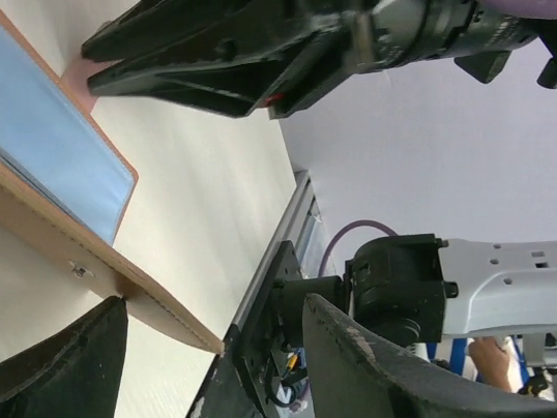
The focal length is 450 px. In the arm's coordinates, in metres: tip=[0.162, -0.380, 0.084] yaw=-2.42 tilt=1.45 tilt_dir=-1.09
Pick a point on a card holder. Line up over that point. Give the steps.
Card holder: pixel (39, 171)
Where the gripper would land: (43, 331)
Offset right in the image ≈ -0.024 m
Offset up in the image ≈ 0.060 m
Image right, in the arm's axes = (cos(yaw), sin(yaw)) = (cos(-2.42), sin(-2.42)) = (-0.751, -0.661)
Image up, in the arm's axes = (-sin(yaw), cos(yaw)) = (0.661, -0.751)
Move = offset right × image right + offset up × image up = -0.024 × (-0.751, -0.661) + 0.060 × (0.661, -0.751) = (0.058, -0.029) m
Goal = tip + move = (0.162, -0.380) + (0.058, -0.029) = (0.220, -0.409) m
Length of the move = √(0.058² + (-0.029)²) = 0.065 m
Lined up already (within 0.02 m)? 0.065 ≥ 0.02, so no
